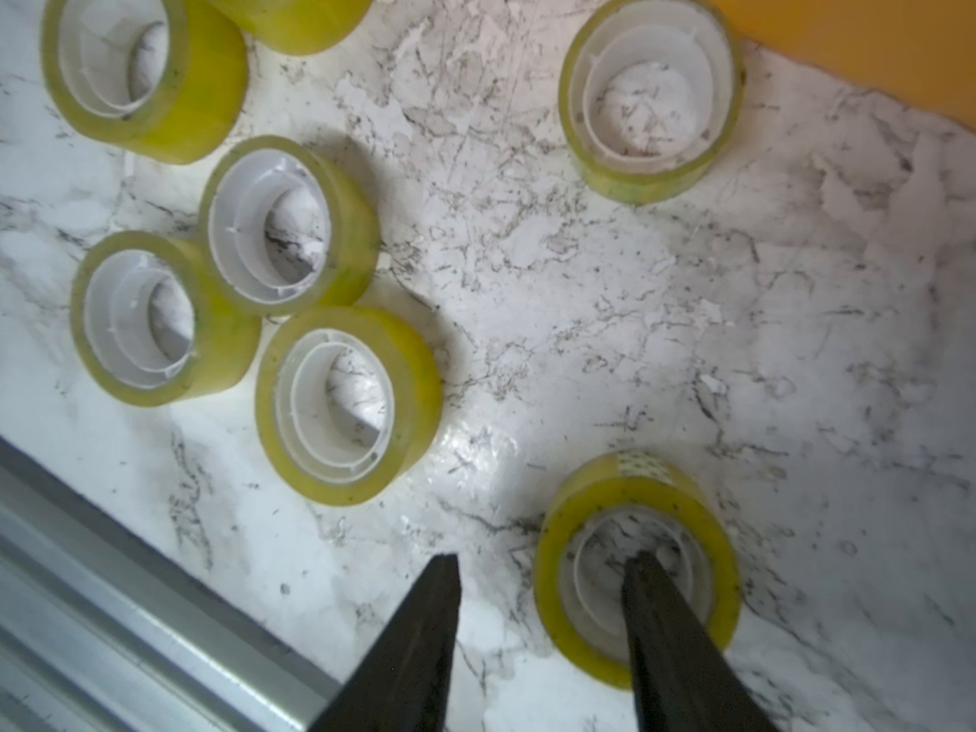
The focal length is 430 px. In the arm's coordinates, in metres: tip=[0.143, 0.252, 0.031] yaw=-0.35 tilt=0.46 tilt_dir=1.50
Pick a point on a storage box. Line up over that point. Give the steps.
Storage box: pixel (938, 42)
Spot straight below the gripper: (550, 571)
Offset right in the picture ≈ 0.088 m
Offset up in the picture ≈ 0.116 m
Picture right, in the arm's axes = (cos(yaw), sin(yaw)) = (cos(-0.35), sin(-0.35)) = (0.939, -0.343)
Picture up, in the arm's axes = (-sin(yaw), cos(yaw)) = (0.343, 0.939)
Move = offset right * picture right + offset up * picture up = 0.088 * (0.939, -0.343) + 0.116 * (0.343, 0.939) = (0.122, 0.079) m
Target = tip + move = (0.143, 0.252) + (0.122, 0.079) = (0.265, 0.331) m
Distance to move = sqrt(0.122^2 + 0.079^2) = 0.145 m
Lined up before moving (within 0.02 m)? 0.145 >= 0.02, so no
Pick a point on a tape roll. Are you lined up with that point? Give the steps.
Tape roll: pixel (633, 488)
Spot straight below the gripper: (550, 571)
Offset right in the picture ≈ 0.019 m
Offset up in the picture ≈ 0.020 m
Picture right, in the arm's axes = (cos(yaw), sin(yaw)) = (cos(-0.35), sin(-0.35)) = (0.939, -0.343)
Picture up, in the arm's axes = (-sin(yaw), cos(yaw)) = (0.343, 0.939)
Move = offset right * picture right + offset up * picture up = 0.019 * (0.939, -0.343) + 0.020 * (0.343, 0.939) = (0.025, 0.012) m
Target = tip + move = (0.143, 0.252) + (0.025, 0.012) = (0.168, 0.264) m
Distance to move = sqrt(0.025^2 + 0.012^2) = 0.028 m
Lined up (within 0.02 m)? 0.028 >= 0.02, so no
